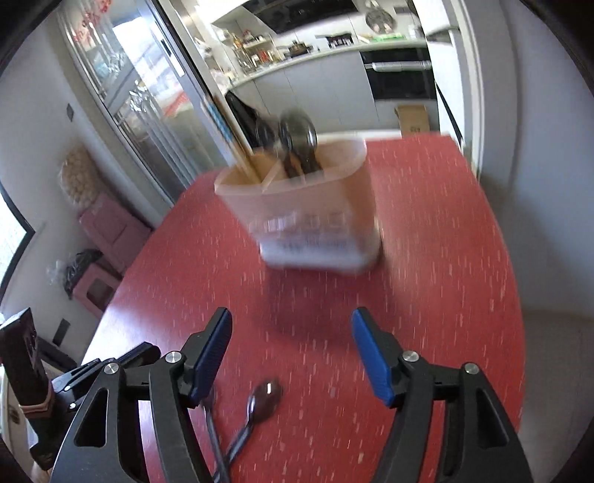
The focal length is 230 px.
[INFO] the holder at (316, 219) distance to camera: 21.3 cm.
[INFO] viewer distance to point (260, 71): 157.8 cm.
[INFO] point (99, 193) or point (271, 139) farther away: Point (99, 193).
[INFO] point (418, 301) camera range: 20.3 cm.
